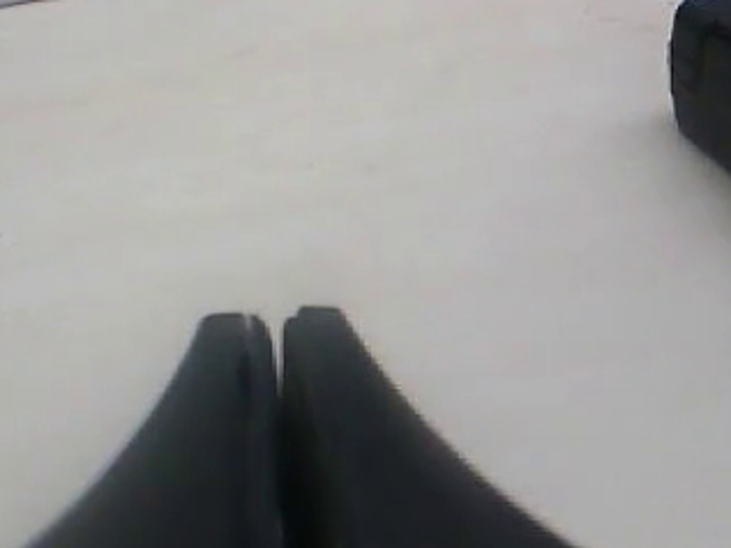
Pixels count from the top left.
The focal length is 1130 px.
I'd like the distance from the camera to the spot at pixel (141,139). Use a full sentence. The range from the camera to the spot at pixel (141,139) is 51.7 centimeters.
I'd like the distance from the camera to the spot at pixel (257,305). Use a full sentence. The range from the camera to the spot at pixel (257,305) is 41.7 centimeters.
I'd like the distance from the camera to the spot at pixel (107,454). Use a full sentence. The range from the camera to the spot at pixel (107,454) is 36.9 centimeters.
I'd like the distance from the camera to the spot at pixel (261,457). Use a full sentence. The range from the camera to the spot at pixel (261,457) is 9.3 centimeters.
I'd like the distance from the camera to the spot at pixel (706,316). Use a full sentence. The range from the camera to the spot at pixel (706,316) is 38.7 centimeters.
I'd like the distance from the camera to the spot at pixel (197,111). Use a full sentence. The range from the camera to the spot at pixel (197,111) is 53.0 centimeters.
